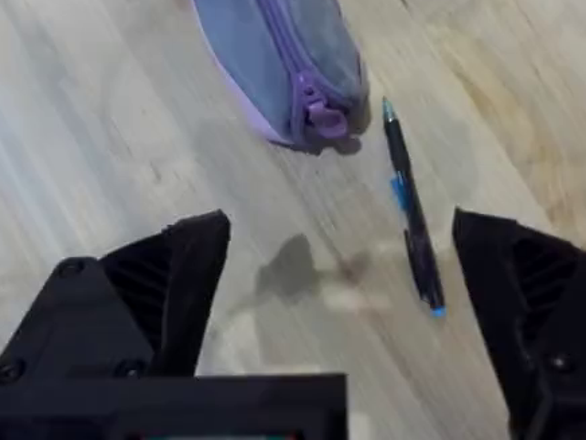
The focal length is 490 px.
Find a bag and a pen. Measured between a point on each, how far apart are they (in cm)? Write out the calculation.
Bag: pixel (281, 43), depth ~ 25.7 cm
Pen: pixel (418, 242), depth ~ 32.5 cm
Gap across the image ~ 13.8 cm
Depth gap = 32.5 - 25.7 = 6.8 cm
Total distance = sqrt(gap across the image**2 + depth gap**2) = sqrt(13.8**2 + 6.8**2) = 15.4 cm
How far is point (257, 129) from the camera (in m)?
0.342
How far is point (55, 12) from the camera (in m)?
0.359
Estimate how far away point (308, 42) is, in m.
0.262
